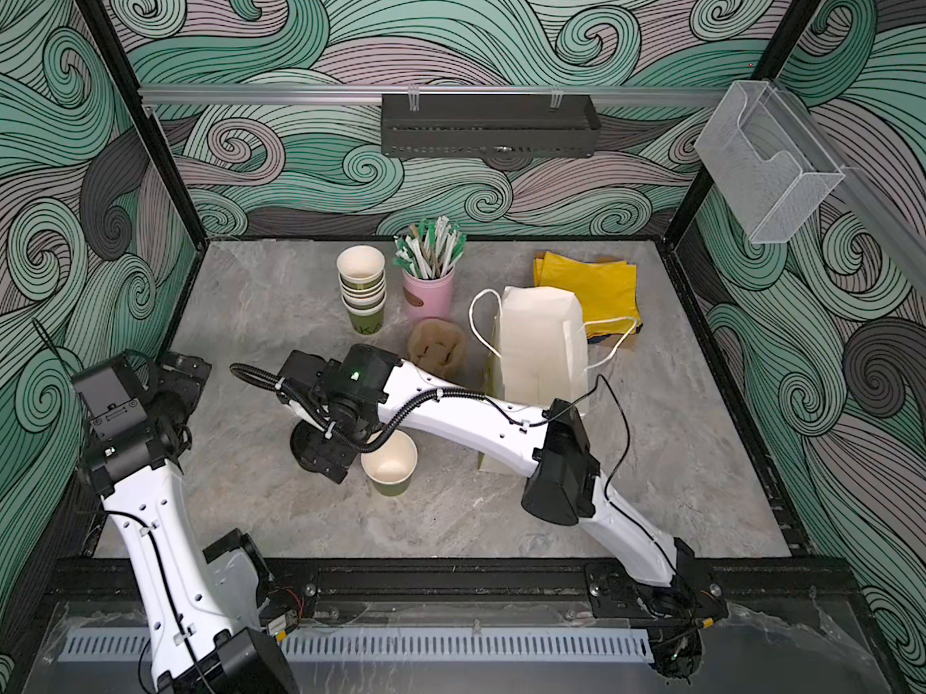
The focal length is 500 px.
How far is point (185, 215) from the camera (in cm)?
118.8
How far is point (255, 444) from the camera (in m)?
0.901
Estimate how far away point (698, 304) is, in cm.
116.5
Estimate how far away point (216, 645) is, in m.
0.393
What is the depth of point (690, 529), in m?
0.807
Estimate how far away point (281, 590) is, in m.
0.739
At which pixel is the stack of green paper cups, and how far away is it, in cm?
(361, 269), 96.8 cm
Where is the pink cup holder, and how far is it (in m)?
(422, 299), 0.995 m
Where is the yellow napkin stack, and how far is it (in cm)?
(608, 293), 106.6 cm
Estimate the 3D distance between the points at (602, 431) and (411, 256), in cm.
48.0
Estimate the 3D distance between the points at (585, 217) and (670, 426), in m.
0.535
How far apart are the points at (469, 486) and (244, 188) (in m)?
0.815
